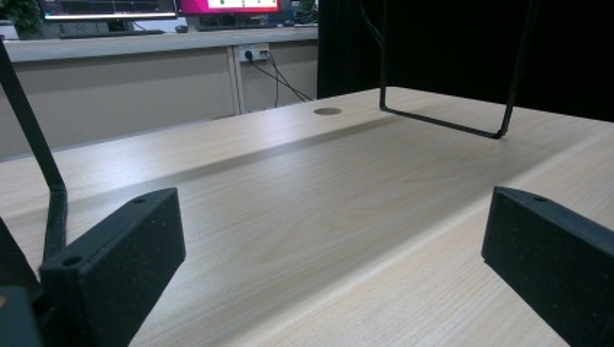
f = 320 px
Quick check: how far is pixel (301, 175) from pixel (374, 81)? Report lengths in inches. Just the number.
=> 49.5
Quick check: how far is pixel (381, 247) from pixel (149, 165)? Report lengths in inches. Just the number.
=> 12.1
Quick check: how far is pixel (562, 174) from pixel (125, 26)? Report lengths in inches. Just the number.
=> 83.5
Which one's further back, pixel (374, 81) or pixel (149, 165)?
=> pixel (374, 81)
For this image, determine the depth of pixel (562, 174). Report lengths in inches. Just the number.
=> 12.9
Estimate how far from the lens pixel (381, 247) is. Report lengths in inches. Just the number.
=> 9.0
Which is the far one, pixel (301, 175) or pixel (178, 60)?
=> pixel (178, 60)
